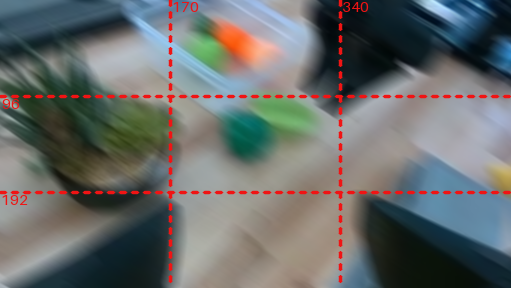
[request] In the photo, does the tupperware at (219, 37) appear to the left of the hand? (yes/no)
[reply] Yes
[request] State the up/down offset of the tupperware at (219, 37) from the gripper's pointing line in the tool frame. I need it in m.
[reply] up: 0.027
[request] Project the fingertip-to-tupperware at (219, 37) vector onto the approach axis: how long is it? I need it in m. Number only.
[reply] 0.417
